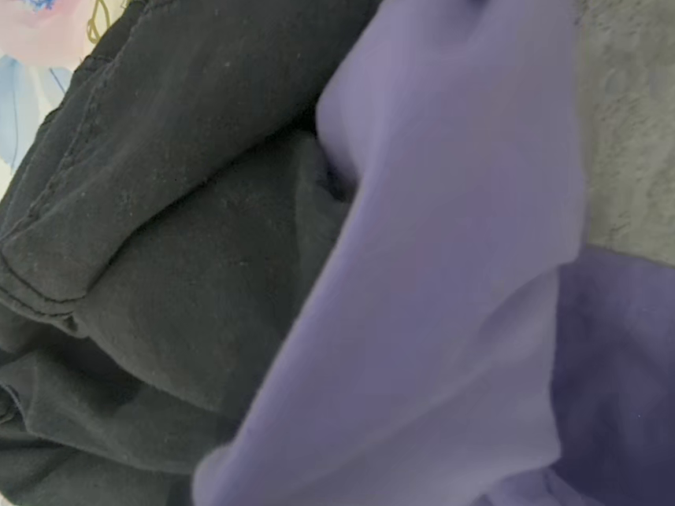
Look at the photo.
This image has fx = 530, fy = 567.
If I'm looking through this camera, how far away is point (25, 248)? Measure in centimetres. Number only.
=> 14.7
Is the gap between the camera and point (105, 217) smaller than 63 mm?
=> No
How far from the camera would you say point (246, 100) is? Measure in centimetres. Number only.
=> 14.7
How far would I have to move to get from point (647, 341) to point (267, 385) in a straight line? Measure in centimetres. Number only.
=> 14.6
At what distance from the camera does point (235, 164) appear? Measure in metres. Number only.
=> 0.153
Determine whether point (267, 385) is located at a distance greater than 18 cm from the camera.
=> No
